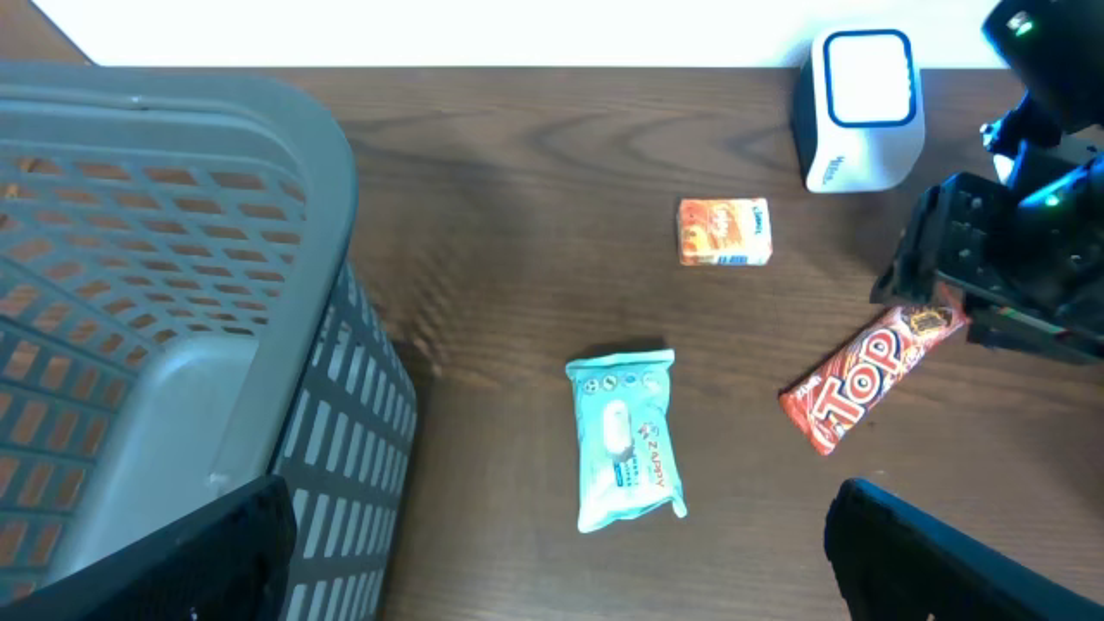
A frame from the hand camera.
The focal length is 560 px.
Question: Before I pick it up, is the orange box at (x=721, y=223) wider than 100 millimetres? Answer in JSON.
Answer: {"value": false}

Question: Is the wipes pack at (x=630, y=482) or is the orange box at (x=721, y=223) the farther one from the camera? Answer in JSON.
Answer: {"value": "orange box"}

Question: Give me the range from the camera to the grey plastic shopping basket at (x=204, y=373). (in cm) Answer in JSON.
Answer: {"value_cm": 45.9}

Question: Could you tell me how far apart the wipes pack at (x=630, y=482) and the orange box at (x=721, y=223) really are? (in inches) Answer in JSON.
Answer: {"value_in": 9.1}

